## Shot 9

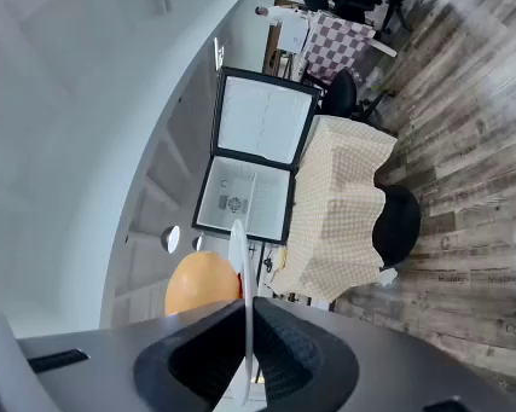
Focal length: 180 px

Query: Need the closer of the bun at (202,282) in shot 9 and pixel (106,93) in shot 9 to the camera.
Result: the bun at (202,282) in shot 9
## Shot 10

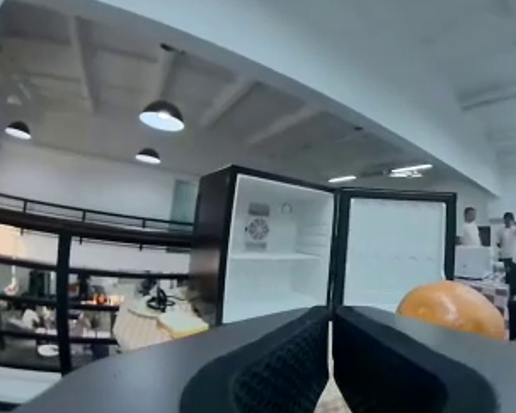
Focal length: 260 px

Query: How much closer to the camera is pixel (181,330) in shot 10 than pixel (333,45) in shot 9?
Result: 20.9 in
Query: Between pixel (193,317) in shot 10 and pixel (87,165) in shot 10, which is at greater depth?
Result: pixel (87,165) in shot 10
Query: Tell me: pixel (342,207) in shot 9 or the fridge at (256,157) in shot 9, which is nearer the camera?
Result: pixel (342,207) in shot 9
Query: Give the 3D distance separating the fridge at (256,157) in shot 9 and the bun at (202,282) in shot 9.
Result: 34.2 in
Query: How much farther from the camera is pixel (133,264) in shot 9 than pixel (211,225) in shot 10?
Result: 94.5 in
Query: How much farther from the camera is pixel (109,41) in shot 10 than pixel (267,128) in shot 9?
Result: 79.6 in
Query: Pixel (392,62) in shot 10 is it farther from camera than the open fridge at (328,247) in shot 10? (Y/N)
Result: Y
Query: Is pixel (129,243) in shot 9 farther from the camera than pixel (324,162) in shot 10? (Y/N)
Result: N
